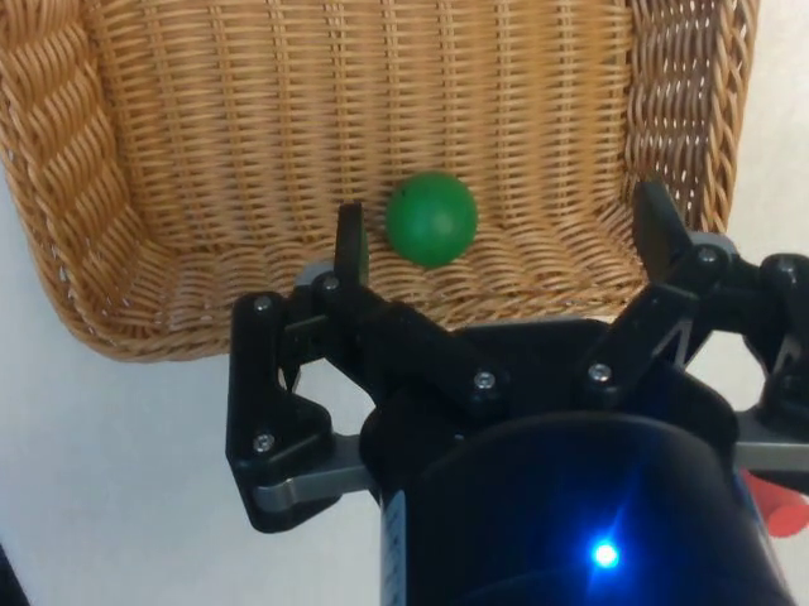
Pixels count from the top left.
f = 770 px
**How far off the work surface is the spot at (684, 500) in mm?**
289 millimeters

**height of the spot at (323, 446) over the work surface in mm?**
248 millimeters

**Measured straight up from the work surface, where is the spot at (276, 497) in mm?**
254 millimeters

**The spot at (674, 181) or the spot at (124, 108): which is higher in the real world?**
the spot at (674, 181)

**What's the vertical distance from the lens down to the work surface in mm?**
366 millimeters

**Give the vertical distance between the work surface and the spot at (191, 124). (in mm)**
0 millimeters

